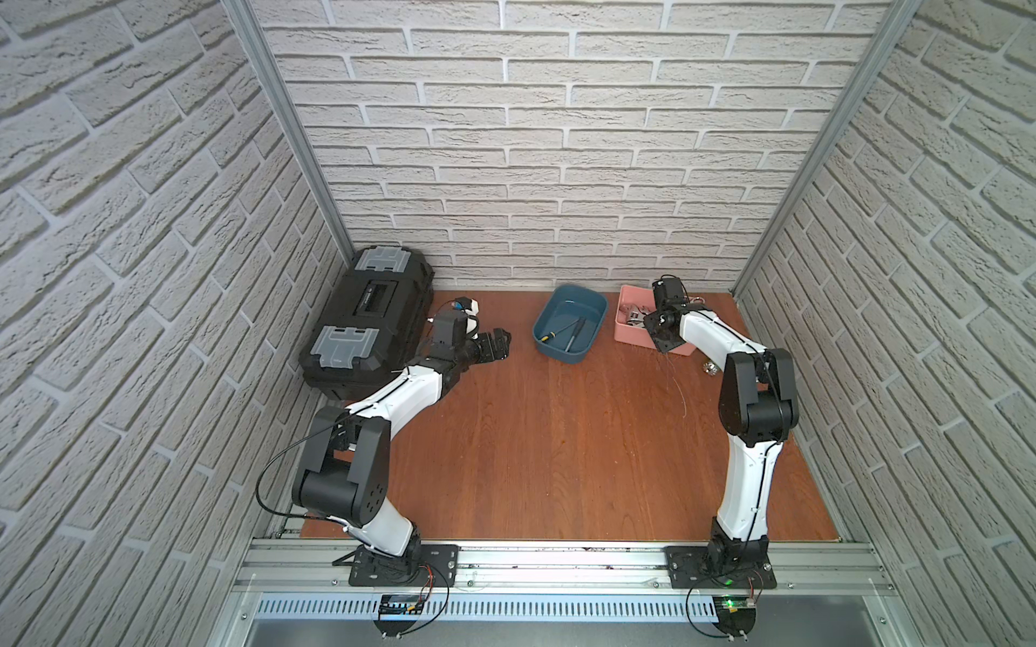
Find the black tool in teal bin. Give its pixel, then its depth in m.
(576, 322), 1.141 m
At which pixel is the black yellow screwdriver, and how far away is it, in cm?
(549, 335), 110.2 cm
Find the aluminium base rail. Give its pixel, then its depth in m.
(538, 572), 0.765 m
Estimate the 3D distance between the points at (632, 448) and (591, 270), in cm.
55.0
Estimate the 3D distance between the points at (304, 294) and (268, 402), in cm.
26.7
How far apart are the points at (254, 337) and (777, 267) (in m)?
1.28
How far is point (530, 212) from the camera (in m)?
1.05
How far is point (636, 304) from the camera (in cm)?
116.0
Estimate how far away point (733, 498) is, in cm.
64.2
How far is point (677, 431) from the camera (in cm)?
93.7
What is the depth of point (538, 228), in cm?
110.1
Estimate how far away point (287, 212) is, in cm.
87.4
